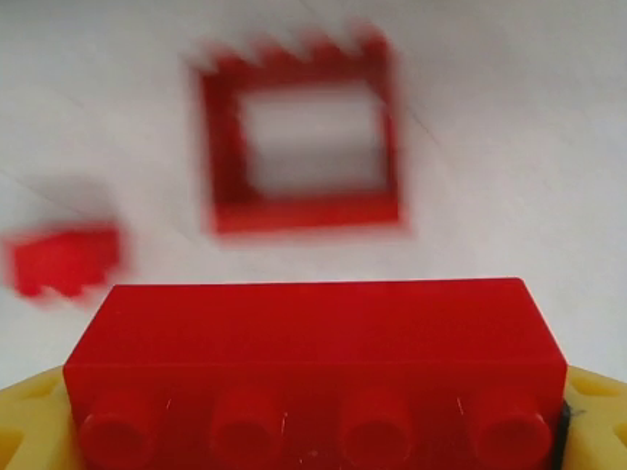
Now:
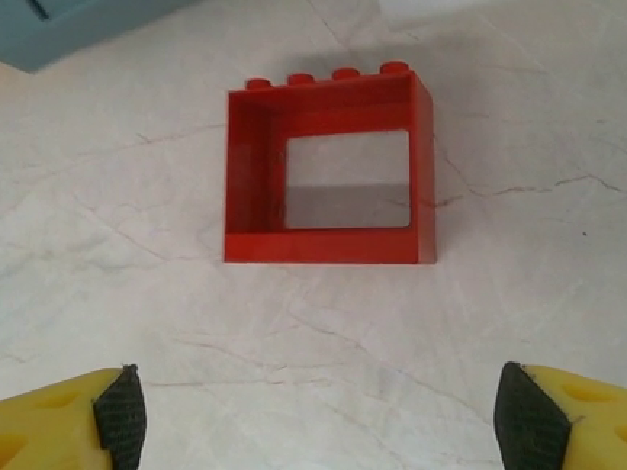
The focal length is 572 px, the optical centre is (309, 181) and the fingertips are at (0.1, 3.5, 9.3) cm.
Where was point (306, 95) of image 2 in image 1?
[279, 69]
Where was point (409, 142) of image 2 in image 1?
[379, 106]
